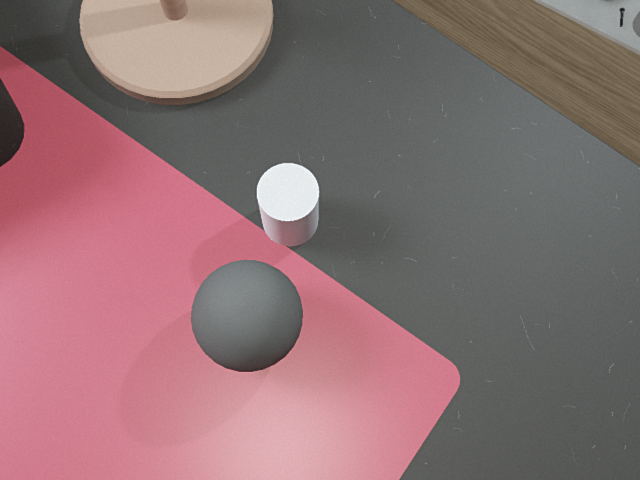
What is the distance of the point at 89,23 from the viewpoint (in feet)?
1.402

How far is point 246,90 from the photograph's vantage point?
0.430m

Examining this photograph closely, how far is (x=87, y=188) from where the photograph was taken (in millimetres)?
409

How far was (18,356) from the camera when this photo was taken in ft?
1.241

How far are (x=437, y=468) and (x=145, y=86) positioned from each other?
270 mm

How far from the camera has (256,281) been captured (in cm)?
33.7

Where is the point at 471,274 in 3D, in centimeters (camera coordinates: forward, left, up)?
(39.5, -8.5, -1.9)

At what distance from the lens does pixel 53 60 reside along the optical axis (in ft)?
1.428

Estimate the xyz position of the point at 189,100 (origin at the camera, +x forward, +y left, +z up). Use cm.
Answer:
(42.0, 7.8, 8.3)

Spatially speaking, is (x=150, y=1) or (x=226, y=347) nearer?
(x=226, y=347)

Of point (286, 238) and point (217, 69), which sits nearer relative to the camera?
point (286, 238)

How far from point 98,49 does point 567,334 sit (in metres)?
0.318

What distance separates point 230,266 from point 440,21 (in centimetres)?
127.5

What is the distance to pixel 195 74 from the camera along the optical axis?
1.368 feet

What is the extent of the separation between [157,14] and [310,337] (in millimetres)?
218

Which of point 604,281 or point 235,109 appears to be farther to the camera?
point 235,109

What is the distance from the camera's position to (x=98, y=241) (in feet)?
1.308

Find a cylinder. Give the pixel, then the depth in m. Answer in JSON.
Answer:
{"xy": [288, 204], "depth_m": 0.361}
